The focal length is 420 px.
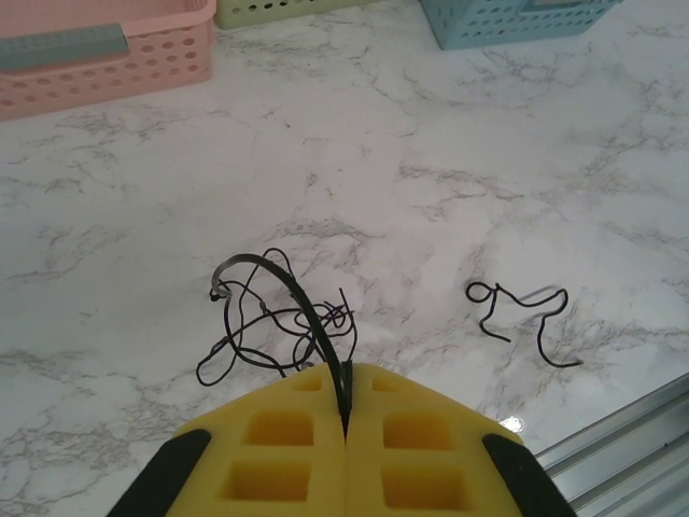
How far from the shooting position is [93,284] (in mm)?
300

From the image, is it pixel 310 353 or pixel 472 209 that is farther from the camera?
pixel 472 209

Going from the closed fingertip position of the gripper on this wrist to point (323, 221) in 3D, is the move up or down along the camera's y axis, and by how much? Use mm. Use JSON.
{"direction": "up", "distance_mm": 60}

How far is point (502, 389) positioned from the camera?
1.128ft

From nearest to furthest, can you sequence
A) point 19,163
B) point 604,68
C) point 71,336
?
point 71,336 → point 19,163 → point 604,68

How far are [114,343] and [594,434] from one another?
38.8 centimetres

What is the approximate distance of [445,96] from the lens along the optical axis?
0.413m

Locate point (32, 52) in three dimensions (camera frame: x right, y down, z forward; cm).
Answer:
(-18.9, -12.5, 25.3)

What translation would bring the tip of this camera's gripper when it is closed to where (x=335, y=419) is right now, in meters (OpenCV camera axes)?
(-0.002, -0.003, -0.026)

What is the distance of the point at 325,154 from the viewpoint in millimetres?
368

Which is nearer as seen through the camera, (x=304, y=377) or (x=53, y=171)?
(x=304, y=377)

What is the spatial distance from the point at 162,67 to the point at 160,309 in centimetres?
18.6

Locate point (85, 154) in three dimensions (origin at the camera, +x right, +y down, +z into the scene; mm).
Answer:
(-200, -80, 323)

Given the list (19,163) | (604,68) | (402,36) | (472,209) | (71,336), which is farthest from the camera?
(604,68)

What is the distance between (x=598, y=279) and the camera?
0.394m

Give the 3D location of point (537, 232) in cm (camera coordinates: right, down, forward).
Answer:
(18.4, -2.4, 39.3)

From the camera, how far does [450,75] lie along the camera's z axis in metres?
0.422

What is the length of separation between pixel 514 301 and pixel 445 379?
9.6 cm

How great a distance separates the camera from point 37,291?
291mm

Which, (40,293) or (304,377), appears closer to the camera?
(304,377)

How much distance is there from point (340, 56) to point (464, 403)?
33.0 cm

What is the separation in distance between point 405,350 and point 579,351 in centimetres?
16.3

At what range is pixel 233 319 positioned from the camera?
0.314 meters

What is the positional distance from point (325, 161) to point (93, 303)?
21.2 centimetres

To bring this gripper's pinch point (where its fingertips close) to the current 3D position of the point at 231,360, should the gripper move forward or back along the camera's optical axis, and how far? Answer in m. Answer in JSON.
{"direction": "forward", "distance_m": 0.211}

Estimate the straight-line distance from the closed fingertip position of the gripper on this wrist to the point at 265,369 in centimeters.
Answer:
22.8

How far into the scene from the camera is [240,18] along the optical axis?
373 millimetres
